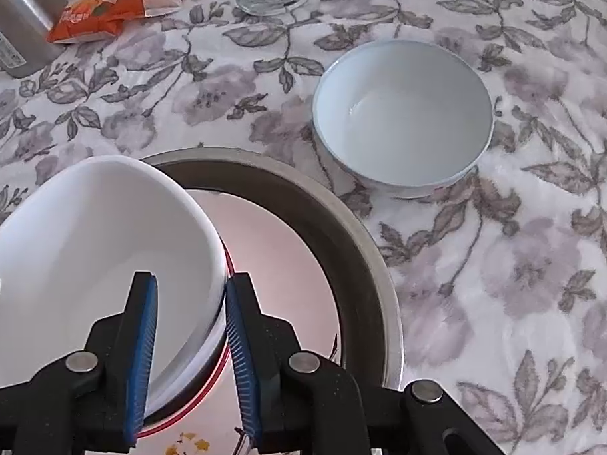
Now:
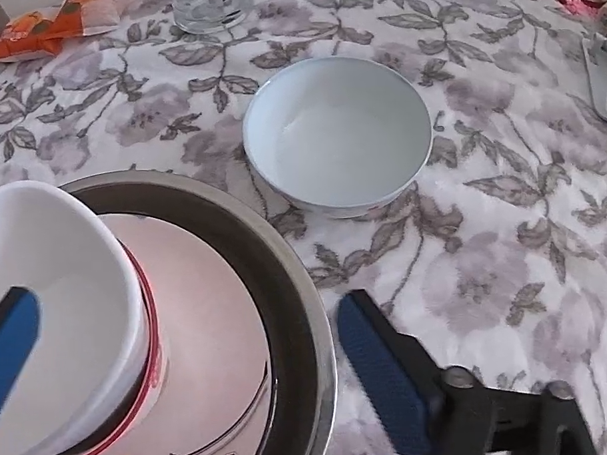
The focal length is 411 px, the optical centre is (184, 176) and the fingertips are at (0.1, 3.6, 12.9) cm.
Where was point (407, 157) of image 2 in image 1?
[470, 140]
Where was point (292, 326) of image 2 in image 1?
[361, 303]
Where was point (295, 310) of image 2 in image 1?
[365, 287]
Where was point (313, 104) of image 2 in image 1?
[378, 86]
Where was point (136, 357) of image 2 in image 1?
[216, 331]
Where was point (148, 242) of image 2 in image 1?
[222, 218]
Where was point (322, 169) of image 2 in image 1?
[390, 149]
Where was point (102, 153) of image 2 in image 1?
[169, 132]
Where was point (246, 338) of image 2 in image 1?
[317, 313]
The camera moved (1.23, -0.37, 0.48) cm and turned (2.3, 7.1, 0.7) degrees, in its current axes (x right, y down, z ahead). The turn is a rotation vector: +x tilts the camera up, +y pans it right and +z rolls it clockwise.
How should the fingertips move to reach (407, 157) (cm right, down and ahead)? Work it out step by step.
In image 1: (470, 140)
Lens distortion: too large to triangulate
Depth by eye ~ 21.5 cm
Right of the camera ~ 13.1 cm
Down from the camera ~ -1.1 cm
From the fingertips = (right, down, depth) - fingertips = (13.1, -1.1, 21.5) - (0.1, 3.6, 12.9) = (13.0, -4.7, 8.6) cm
Between the fingers? no
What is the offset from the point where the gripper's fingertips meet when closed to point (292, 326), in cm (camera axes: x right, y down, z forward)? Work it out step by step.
In image 1: (361, 303)
Lens distortion: too large to triangulate
Depth by eye ~ 16.7 cm
Right of the camera ~ 4.7 cm
Down from the camera ~ 6.6 cm
From the fingertips = (right, down, depth) - fingertips = (4.7, 6.6, 16.7) - (0.1, 3.6, 12.9) = (4.6, 3.0, 3.8) cm
Between the fingers? no
